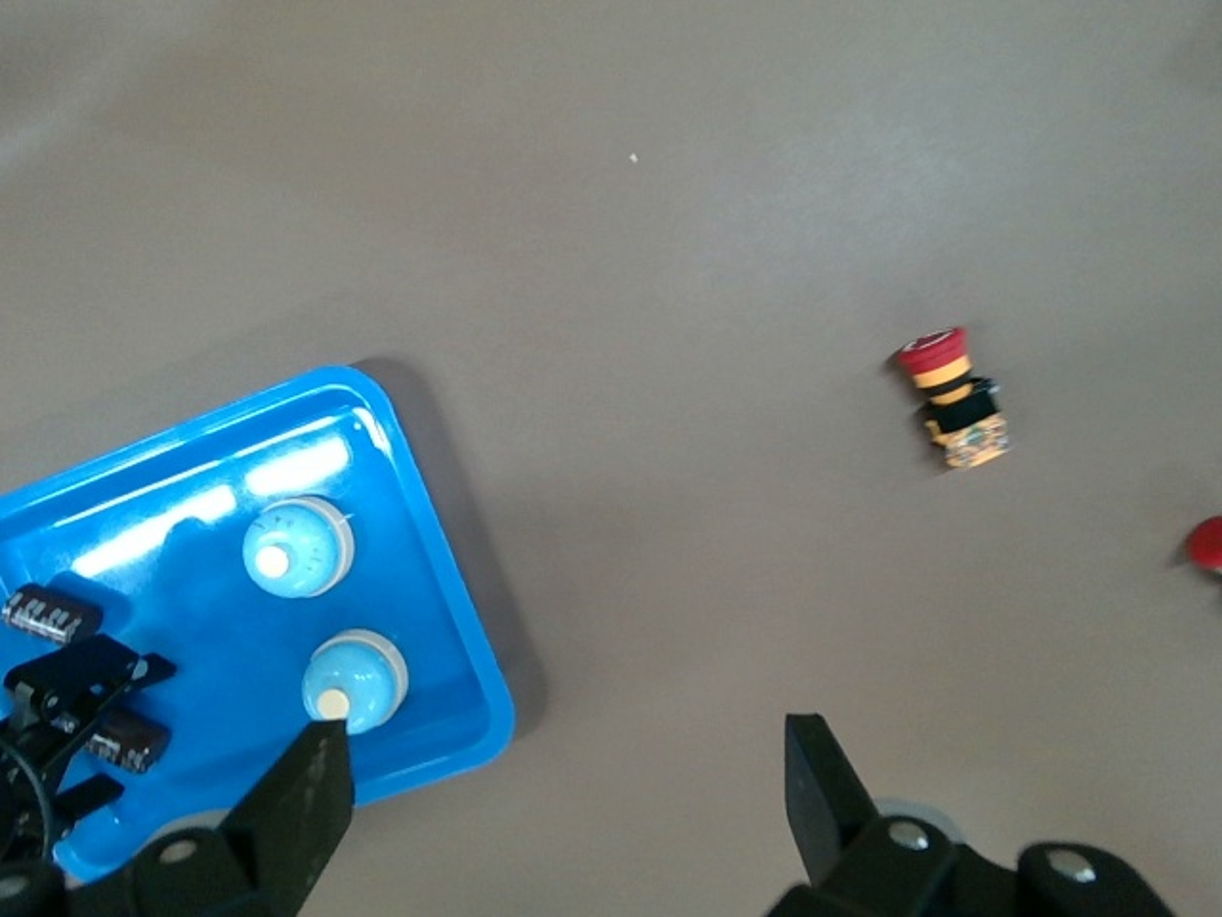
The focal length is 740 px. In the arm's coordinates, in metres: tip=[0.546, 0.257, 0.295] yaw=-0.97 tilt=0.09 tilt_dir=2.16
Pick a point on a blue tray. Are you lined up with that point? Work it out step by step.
Blue tray: pixel (138, 530)
Going straight down, the gripper lands at: (637, 501)
Error right in the image ≈ -0.329 m
Error up in the image ≈ -0.016 m
Image right, in the arm's axes = (cos(yaw), sin(yaw)) = (cos(-0.97), sin(-0.97)) = (0.565, -0.825)
Image up, in the arm's axes = (-sin(yaw), cos(yaw)) = (0.825, 0.565)
Move = error right × image right + error up × image up = -0.329 × (0.565, -0.825) + (-0.016) × (0.825, 0.565) = (-0.199, 0.262) m
New position = tip + move = (0.546, 0.257) + (-0.199, 0.262) = (0.347, 0.519) m
Distance to move = √((-0.199)² + 0.262²) = 0.329 m
Lined up (within 0.02 m)? 0.329 ≥ 0.02, so no
